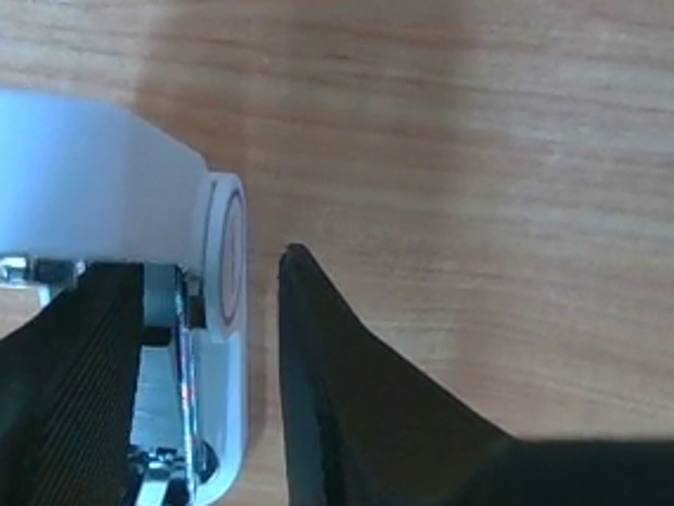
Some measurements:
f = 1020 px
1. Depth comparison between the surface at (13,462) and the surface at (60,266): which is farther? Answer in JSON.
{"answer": "surface at (60,266)"}
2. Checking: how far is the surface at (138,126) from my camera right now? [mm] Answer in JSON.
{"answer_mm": 112}
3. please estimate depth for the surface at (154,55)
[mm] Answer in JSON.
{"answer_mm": 157}
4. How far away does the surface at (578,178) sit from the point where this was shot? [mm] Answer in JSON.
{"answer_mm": 162}
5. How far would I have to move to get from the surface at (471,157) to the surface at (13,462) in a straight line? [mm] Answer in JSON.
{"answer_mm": 103}
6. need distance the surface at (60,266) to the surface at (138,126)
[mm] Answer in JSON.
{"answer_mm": 23}
